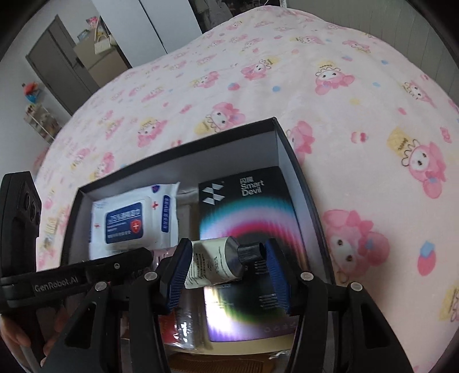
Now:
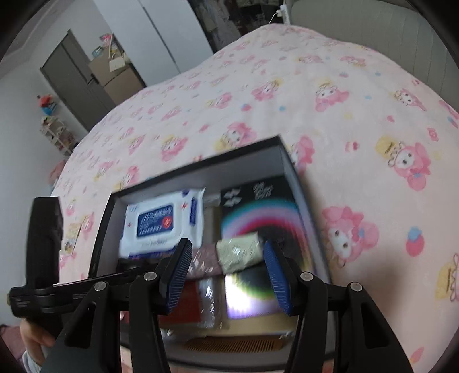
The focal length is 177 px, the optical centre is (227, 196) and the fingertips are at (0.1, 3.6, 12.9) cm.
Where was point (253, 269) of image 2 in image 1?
[235, 286]
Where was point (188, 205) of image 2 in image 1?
[159, 204]
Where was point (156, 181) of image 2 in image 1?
[127, 173]
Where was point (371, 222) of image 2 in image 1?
[381, 232]
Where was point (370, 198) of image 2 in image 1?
[381, 203]
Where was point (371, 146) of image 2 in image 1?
[382, 139]
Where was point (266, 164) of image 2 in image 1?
[256, 153]
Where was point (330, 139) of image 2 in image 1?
[333, 126]
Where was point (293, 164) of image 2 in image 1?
[291, 152]
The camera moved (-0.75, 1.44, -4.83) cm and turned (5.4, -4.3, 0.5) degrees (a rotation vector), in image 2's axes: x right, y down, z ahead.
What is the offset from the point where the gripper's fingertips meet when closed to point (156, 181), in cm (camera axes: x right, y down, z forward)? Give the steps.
Same point in image 1: (127, 173)
Lens distortion: too large to triangulate
Depth ≈ 25.3 cm
Right of the camera ≈ -10.6 cm
Down from the camera ≈ -2.2 cm
Offset = (right, down, depth) - fingertips = (-10.6, -2.2, 25.3) - (0.1, 3.6, 12.9) = (-10.7, -5.8, 12.4) cm
Between the fingers? no
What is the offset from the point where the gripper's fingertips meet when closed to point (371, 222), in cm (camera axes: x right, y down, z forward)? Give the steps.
Same point in image 1: (381, 232)
Lens distortion: too large to triangulate
Depth ≈ 15.5 cm
Right of the camera ≈ 16.9 cm
Down from the camera ≈ 3.1 cm
Offset = (right, down, depth) - fingertips = (16.9, 3.1, 15.5) - (0.1, 3.6, 12.9) = (16.8, -0.5, 2.6) cm
Between the fingers? no
